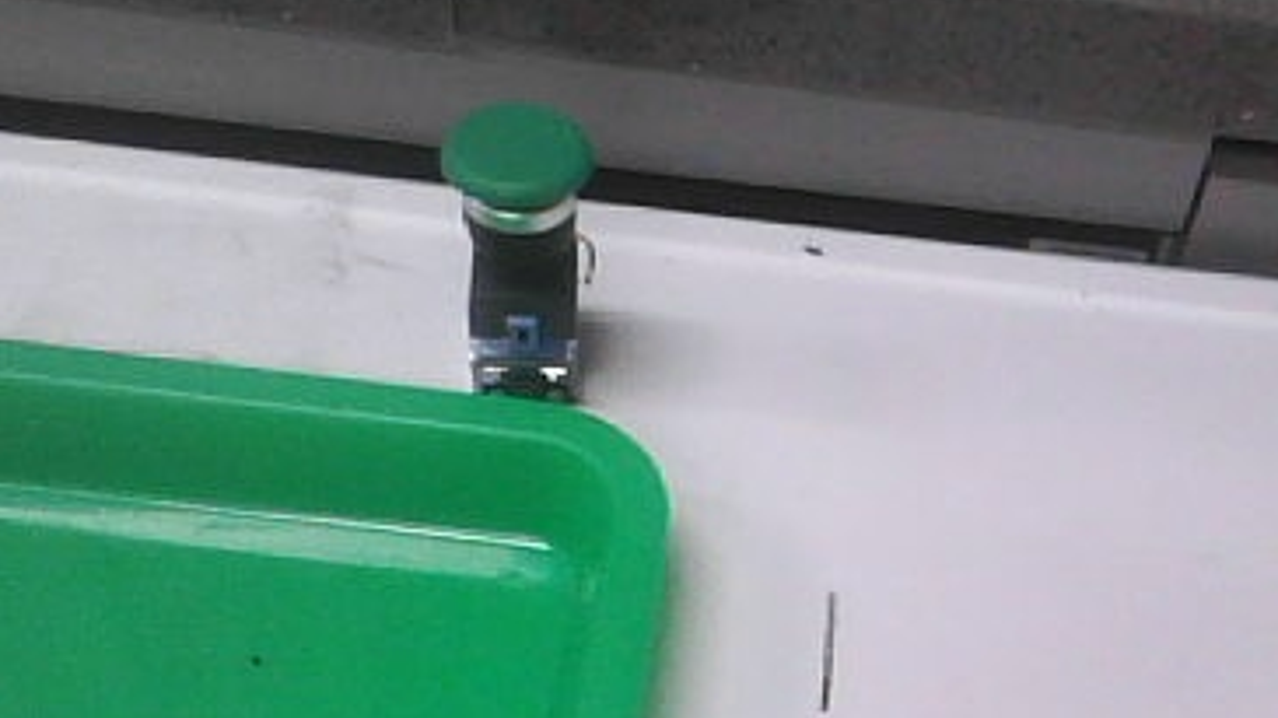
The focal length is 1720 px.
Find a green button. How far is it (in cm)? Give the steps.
Location: (519, 155)
Edges: (442, 155), (593, 155)
Apparent size = 593 - 442 = 151 px
Actual size ≈ 3.8 cm
Distance = focal length * actual size / apparent size = 1720 * 3.8 / 151 = 43.3 cm
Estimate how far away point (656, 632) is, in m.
0.41
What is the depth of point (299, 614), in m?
0.43
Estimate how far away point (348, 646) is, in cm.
42.3
